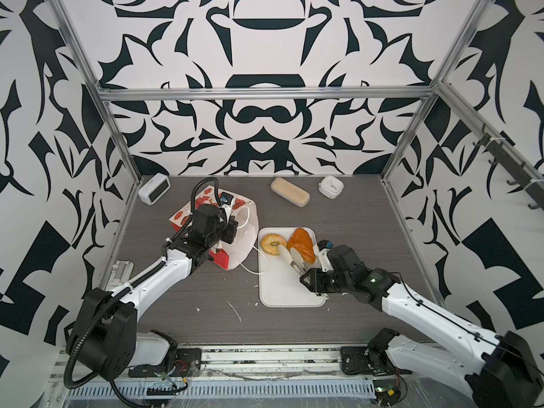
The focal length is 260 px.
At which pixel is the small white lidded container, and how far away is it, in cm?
(330, 186), 115.3 cm
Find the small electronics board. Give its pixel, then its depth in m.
(387, 392), 0.710 m
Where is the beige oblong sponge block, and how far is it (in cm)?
(290, 192), 112.7 cm
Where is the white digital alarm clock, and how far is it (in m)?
(158, 186), 1.100 m
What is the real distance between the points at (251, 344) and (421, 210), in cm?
81.0
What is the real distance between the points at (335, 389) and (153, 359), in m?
0.491
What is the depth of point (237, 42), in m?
0.837
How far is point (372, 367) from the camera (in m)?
0.722
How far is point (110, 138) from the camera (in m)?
1.061
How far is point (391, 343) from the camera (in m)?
0.643
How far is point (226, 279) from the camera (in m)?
0.915
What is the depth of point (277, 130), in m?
1.098
